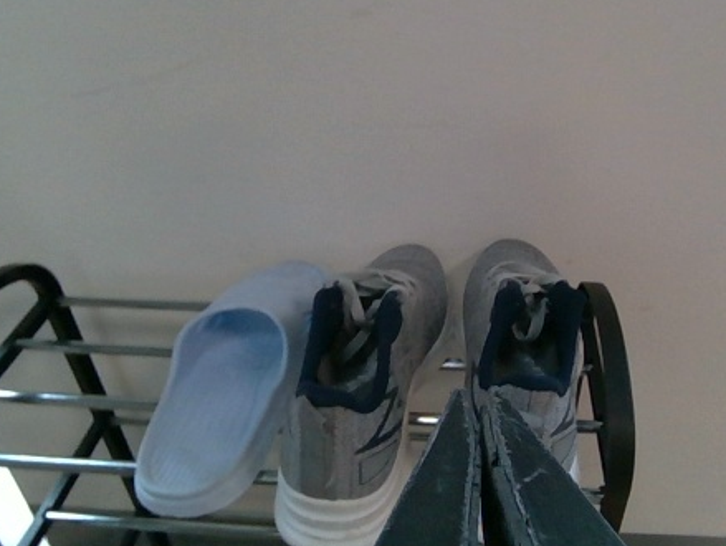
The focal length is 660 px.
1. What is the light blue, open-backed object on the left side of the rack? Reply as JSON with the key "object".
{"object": "slip-on sandal"}
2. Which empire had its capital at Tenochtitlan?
The Aztec Empire
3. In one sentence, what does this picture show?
A gripper is held in front of a shoe rack that holds a pale blue slip-on sandal and two grey sneakers.
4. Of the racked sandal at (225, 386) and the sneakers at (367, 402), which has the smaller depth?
I'd say the sneakers.
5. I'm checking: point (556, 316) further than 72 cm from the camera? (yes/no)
no
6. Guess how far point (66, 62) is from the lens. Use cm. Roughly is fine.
About 52 cm from the camera.
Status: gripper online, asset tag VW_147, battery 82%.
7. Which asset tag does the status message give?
VW_147
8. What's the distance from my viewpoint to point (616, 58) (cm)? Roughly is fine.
Maybe 45 cm.
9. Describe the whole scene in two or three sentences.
A rack with metal bars and a black frame stands against a plain, pale wall. On it are a light blue slip-on sandal and two grey sneakers with dark blue linings. The dark, worn jaws of a gripper reach in from the bottom edge, in front of the sneaker on the right.
